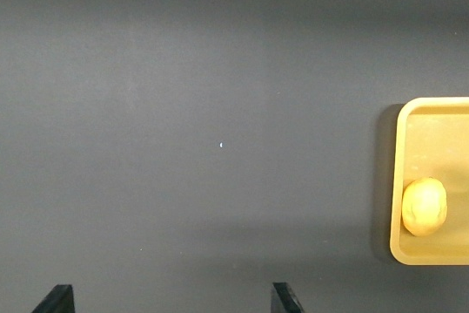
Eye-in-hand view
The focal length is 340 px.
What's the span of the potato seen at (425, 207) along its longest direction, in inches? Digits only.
3.6

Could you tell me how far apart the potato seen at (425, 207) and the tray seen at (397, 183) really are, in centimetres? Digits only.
5.1

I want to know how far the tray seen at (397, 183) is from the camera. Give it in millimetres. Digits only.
532

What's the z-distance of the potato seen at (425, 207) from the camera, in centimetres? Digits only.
50.8

